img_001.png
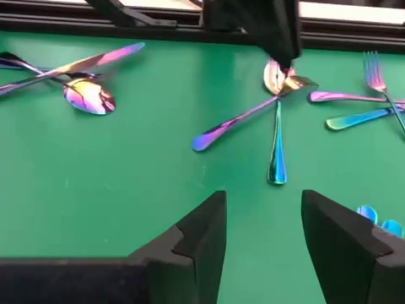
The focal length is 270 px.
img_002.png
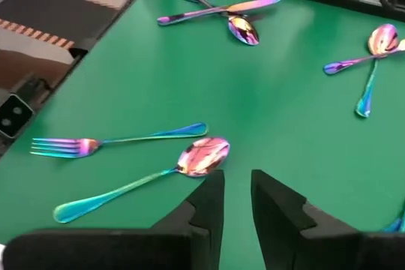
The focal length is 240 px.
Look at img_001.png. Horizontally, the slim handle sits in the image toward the right.
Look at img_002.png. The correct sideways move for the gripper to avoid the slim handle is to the right.
